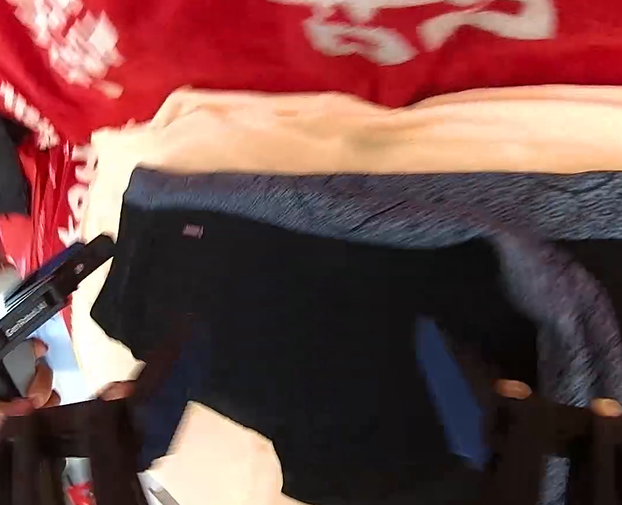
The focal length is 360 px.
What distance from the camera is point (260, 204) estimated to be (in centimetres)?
25.4

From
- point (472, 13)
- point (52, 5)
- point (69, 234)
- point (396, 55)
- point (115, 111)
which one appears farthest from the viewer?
point (69, 234)

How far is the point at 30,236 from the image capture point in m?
1.01

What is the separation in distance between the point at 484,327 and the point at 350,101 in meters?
0.17

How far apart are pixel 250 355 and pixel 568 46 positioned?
10.62 inches

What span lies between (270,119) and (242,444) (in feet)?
0.89

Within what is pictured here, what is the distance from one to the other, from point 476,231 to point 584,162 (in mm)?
68

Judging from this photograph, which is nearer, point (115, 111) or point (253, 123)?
point (253, 123)

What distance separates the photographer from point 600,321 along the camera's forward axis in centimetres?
11.4

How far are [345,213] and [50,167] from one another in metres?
1.14

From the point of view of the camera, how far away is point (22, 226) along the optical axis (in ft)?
3.43

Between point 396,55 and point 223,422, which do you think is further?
point 223,422

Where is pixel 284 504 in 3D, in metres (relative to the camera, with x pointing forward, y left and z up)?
(0.231, 0.021, -0.199)

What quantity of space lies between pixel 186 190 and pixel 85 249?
0.11 m

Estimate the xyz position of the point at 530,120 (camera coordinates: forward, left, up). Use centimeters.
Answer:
(15.2, -11.4, 6.6)

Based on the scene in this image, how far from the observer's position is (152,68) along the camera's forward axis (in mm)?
300

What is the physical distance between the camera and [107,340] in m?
0.44

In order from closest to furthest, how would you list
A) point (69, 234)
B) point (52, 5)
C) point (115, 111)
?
point (52, 5), point (115, 111), point (69, 234)

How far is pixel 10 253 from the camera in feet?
3.52

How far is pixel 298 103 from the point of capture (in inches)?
10.57

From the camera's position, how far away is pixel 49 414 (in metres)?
0.07

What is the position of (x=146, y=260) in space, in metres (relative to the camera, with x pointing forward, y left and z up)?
(0.336, 0.165, -0.010)
